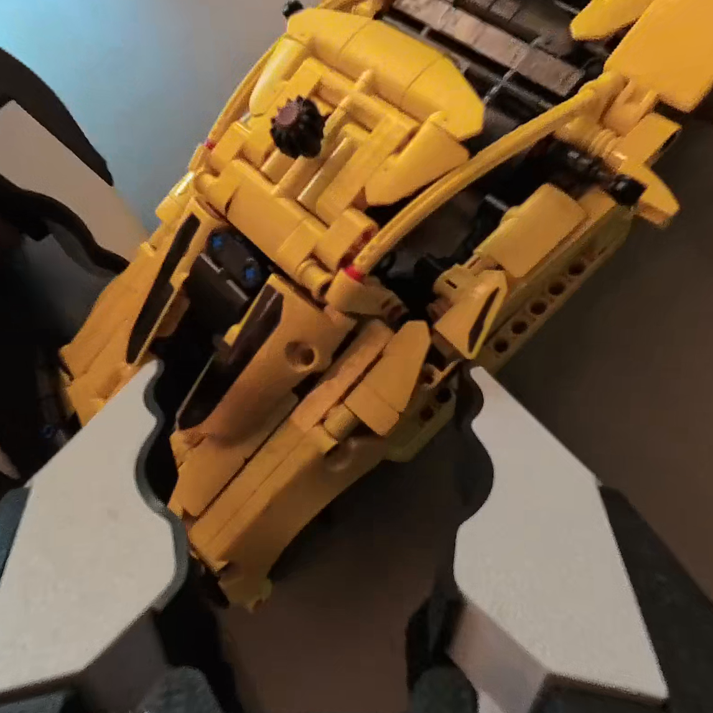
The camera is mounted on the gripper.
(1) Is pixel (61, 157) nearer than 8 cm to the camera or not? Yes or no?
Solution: no
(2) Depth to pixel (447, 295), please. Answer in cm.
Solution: Depth: 13.9 cm.
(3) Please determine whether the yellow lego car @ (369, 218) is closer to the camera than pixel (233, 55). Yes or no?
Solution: yes
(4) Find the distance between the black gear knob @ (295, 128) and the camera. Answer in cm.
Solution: It's about 12.6 cm away.
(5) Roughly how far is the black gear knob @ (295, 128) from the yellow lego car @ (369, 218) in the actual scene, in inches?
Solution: 1.1 in or so.
